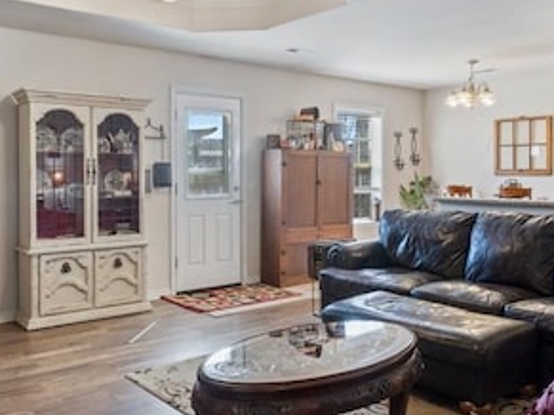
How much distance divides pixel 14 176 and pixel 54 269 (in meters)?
0.87

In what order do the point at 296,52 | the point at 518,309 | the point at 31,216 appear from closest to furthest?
the point at 518,309, the point at 31,216, the point at 296,52

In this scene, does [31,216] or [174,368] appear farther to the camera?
[31,216]

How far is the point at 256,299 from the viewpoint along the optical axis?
5727 mm

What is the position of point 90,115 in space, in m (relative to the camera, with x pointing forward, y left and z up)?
(4.92, 1.58, 0.78)

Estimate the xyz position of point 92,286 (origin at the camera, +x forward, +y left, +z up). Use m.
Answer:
(4.95, 1.55, -0.66)

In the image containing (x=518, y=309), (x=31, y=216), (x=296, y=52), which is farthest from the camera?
(x=296, y=52)

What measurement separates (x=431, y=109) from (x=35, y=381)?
6.57 metres

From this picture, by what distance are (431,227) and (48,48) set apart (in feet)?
11.6

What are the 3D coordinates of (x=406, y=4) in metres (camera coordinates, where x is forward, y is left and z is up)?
(4.28, -0.96, 1.50)

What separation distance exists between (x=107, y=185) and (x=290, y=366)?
343 cm

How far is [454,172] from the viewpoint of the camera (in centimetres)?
820

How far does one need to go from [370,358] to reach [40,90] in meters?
3.86

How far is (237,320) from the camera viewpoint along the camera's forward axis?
497 centimetres

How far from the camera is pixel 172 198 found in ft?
19.3

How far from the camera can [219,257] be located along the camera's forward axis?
6.27 meters

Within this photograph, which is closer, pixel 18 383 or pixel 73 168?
pixel 18 383

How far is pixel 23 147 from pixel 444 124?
224 inches

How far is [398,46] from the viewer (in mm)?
5617

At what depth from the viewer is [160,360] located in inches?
154

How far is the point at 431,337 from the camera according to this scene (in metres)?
3.07

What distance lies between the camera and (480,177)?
7936 millimetres
